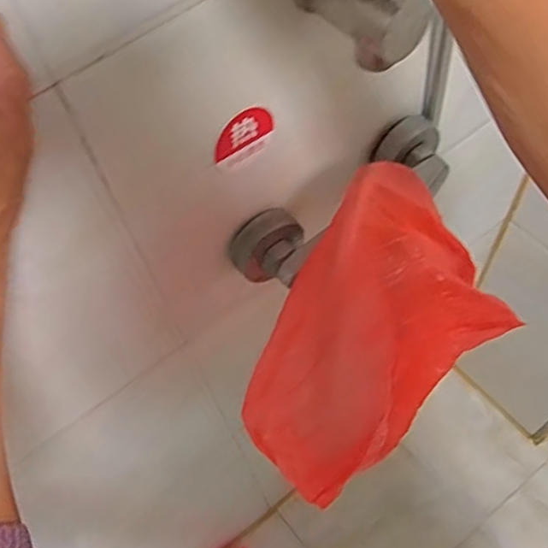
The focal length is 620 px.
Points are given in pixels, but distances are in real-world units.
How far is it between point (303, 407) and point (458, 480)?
1.012 meters

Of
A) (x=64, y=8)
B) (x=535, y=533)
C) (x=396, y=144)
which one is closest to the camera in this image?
(x=64, y=8)

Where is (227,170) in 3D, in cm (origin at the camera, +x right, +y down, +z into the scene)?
(-3.2, -7.1, 42.9)

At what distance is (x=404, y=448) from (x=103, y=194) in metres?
1.097

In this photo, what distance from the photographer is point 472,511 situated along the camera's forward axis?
49.88 inches

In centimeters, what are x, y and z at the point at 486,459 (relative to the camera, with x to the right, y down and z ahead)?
(46.0, 40.1, 131.7)

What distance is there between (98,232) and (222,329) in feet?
0.708

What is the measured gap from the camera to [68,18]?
28.4cm

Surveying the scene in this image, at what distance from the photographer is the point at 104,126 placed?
336 millimetres

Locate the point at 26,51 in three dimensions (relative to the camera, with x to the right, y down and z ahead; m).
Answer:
(-0.109, -0.098, 0.279)

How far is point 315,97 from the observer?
17.49 inches

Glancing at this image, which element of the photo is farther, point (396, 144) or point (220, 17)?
point (396, 144)

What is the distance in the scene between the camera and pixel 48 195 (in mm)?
347

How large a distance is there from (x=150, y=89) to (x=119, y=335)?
0.224 meters

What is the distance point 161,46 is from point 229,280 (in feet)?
0.749

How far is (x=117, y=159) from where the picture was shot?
35.9cm

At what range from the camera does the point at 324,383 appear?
40.0 centimetres

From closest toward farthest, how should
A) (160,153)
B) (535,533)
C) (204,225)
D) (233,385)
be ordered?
(160,153) < (204,225) < (233,385) < (535,533)

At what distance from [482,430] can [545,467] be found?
14.6 cm

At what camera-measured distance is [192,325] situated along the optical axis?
554 millimetres

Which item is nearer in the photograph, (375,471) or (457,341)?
(457,341)

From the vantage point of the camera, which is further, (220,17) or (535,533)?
(535,533)

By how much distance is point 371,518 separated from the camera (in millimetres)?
1233
